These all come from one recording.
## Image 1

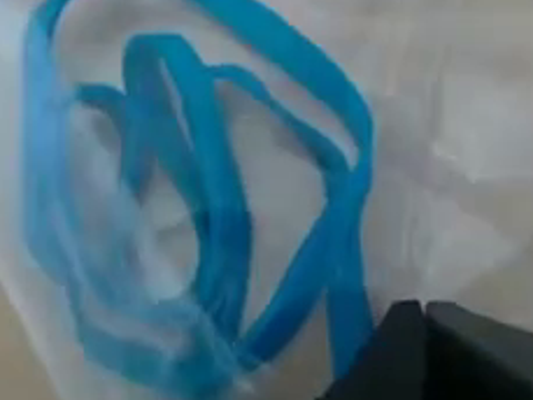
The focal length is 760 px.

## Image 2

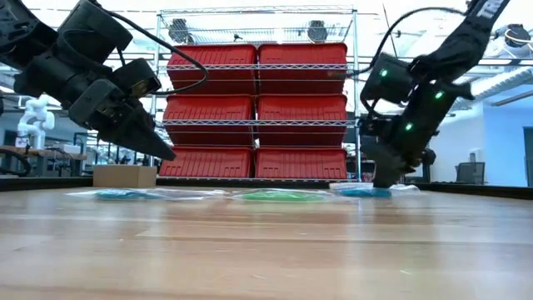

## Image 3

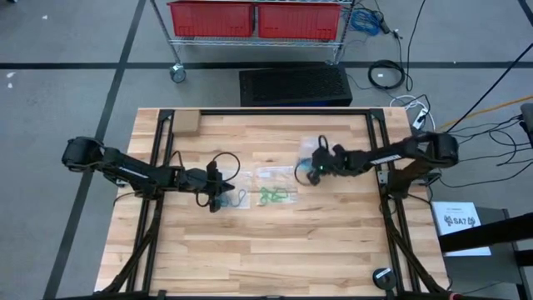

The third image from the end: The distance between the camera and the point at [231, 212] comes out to 14.1 centimeters.
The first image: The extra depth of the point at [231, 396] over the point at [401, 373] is 5.3 centimeters.
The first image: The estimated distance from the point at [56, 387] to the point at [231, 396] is 3.1 centimeters.
